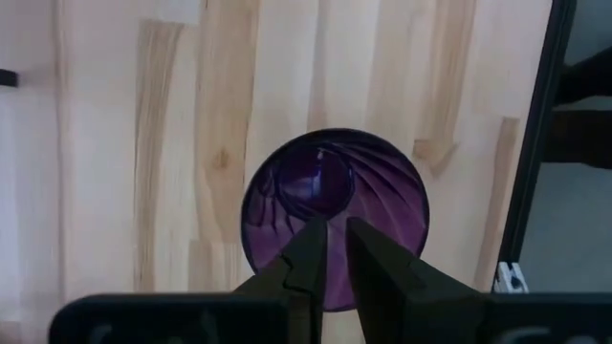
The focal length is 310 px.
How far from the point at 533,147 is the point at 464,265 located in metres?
0.121

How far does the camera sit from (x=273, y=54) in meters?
0.236

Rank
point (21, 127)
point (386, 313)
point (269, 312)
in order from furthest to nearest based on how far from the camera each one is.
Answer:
point (21, 127), point (386, 313), point (269, 312)

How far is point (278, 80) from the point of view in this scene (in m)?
0.239

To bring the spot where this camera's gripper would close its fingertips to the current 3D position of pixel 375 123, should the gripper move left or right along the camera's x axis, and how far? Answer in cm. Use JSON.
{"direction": "right", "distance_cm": 4.4}

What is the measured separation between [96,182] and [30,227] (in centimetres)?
6.1

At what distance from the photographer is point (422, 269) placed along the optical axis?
2.64 inches

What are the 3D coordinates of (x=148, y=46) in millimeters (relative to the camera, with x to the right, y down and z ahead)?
(-118, -94, 226)

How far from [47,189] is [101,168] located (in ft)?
0.141

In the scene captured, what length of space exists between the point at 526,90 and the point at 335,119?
0.169 meters

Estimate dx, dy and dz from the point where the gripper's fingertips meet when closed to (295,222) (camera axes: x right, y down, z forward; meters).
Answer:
(-0.016, 0.003, 0.037)

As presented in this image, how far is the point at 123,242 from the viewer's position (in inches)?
9.56

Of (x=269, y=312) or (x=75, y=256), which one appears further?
(x=75, y=256)

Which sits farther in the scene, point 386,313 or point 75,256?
point 75,256

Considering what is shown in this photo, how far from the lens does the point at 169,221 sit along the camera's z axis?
0.245 m

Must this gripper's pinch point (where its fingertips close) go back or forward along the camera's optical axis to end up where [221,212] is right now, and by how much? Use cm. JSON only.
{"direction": "forward", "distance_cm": 13.9}

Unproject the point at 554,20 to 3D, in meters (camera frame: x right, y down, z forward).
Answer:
(0.205, -0.129, 0.256)

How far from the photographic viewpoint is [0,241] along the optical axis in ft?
0.762

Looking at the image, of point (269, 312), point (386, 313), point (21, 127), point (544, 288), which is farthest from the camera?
point (544, 288)

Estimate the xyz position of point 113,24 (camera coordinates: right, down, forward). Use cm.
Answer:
(-14.1, -10.9, 22.1)

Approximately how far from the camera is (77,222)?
0.237 m

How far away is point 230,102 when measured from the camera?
238 millimetres

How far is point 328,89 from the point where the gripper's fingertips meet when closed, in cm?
16.0

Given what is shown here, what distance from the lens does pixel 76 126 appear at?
227mm

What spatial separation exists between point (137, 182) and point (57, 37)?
115mm

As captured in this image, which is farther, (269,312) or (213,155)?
(213,155)

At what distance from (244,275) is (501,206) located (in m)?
0.234
